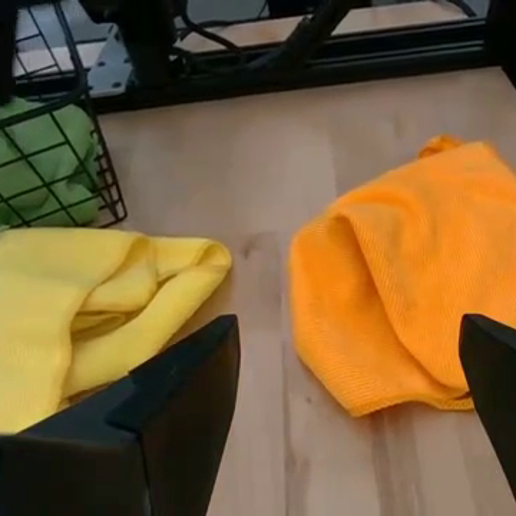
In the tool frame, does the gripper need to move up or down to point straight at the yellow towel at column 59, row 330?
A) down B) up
A
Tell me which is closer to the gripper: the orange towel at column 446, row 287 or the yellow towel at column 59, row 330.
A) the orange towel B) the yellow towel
A
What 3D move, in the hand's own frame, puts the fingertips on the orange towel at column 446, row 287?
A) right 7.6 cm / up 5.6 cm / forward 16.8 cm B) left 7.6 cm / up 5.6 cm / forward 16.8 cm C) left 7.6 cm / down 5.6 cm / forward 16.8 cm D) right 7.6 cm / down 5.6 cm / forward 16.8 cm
D
